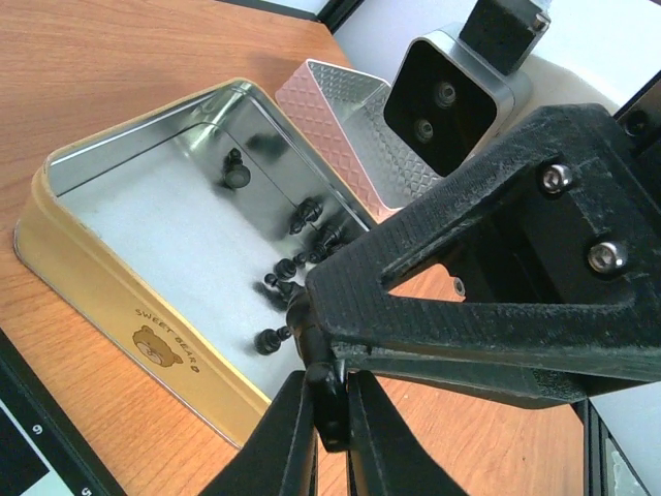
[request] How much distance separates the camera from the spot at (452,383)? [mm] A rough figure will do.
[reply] Around 103 mm.
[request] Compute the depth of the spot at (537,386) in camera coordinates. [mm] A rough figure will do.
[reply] Around 105 mm.
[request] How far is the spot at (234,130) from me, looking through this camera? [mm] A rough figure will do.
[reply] Around 321 mm.
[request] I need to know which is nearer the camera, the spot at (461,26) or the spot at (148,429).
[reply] The spot at (461,26).
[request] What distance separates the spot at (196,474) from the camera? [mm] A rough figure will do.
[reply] Around 203 mm.
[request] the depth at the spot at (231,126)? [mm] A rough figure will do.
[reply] Around 320 mm.
